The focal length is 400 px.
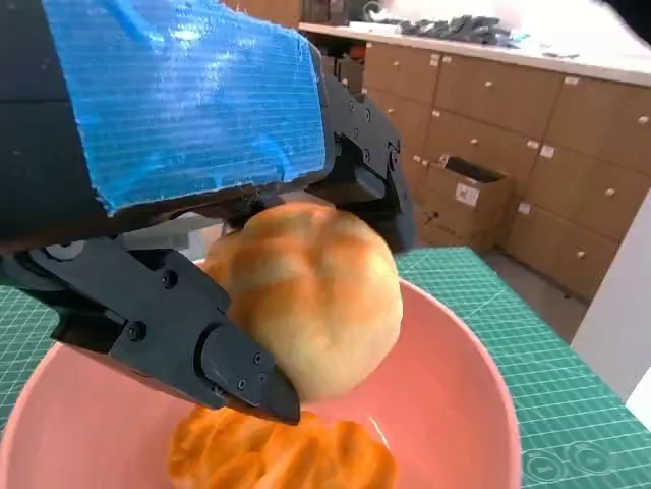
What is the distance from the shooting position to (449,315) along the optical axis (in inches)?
8.94

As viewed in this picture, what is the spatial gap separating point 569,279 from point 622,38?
95.2cm

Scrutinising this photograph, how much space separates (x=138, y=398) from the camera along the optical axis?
20.6 cm

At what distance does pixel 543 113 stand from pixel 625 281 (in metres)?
1.060

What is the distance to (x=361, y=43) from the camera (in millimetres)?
2657

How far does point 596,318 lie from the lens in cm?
84.1

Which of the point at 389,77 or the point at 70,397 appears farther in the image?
the point at 389,77

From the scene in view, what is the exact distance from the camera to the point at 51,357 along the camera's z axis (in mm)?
163

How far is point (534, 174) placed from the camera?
166.7cm

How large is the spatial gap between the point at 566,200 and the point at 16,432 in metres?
1.805

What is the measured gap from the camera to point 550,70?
5.057 ft

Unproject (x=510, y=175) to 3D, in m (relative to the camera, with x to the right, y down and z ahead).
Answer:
(0.823, -0.315, 1.758)

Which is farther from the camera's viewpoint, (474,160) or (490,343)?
(474,160)

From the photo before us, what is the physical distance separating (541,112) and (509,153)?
0.689 feet

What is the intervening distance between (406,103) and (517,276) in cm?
111.7

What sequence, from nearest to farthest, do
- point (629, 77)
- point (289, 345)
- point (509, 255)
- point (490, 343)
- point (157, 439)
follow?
point (289, 345) < point (157, 439) < point (490, 343) < point (629, 77) < point (509, 255)

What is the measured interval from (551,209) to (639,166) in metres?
0.338

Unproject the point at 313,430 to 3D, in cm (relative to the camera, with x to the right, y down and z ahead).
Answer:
(-0.5, 9.0, 19.5)

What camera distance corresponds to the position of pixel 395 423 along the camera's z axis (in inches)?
9.46

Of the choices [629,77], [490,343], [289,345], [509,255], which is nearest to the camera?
[289,345]

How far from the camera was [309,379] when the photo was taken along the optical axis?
0.132 metres

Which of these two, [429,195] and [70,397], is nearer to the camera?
[70,397]

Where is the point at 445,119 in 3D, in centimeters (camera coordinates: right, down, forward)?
(61.2, -64.4, 201.3)
